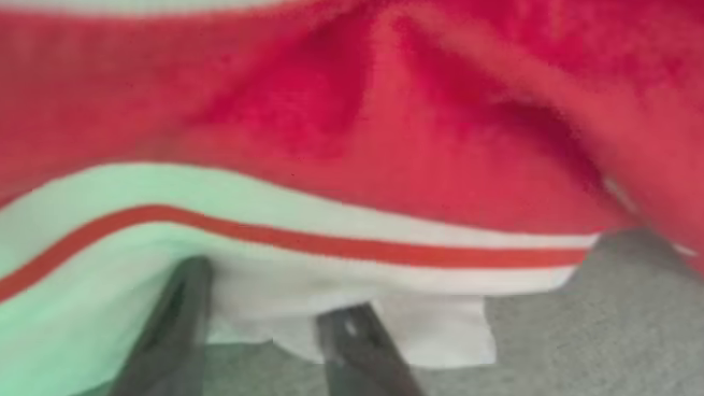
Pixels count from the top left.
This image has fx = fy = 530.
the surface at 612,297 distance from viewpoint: 12cm
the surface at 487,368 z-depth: 11cm
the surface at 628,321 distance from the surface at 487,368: 4cm
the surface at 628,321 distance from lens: 13cm
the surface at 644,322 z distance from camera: 13cm
